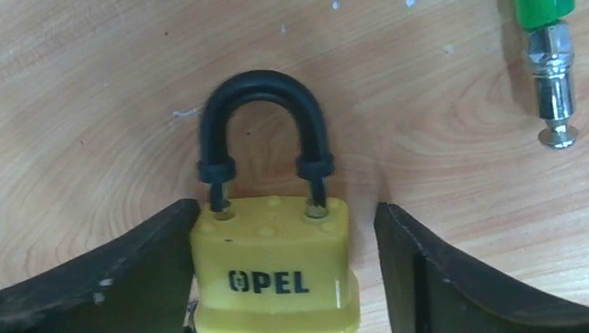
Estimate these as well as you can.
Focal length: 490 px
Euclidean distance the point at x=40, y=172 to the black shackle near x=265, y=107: 0.077m.
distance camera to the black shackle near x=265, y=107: 0.135m.
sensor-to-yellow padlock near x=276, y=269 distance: 0.131m.
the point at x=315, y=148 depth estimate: 0.129m.
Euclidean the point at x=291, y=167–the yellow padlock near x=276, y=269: 0.031m.
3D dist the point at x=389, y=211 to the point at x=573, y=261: 0.070m.
